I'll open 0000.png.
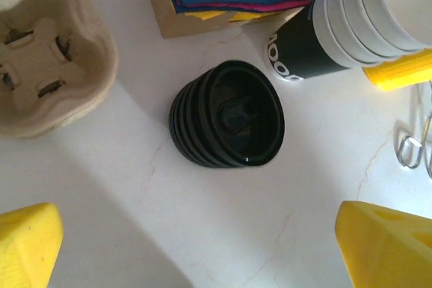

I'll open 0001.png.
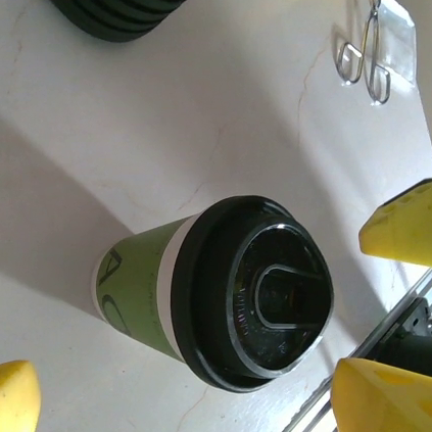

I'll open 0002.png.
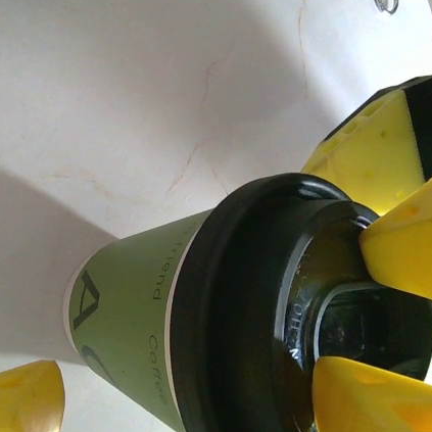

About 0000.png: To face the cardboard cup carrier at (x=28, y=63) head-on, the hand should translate 0.129 m to the left and 0.005 m up.
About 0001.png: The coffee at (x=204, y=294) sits 0.160 m from the camera.
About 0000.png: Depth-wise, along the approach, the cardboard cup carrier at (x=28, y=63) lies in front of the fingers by 0.146 m.
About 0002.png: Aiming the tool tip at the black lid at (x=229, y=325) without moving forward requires 0.010 m to the right and 0.016 m up.
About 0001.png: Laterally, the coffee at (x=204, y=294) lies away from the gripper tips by 0.008 m to the right.
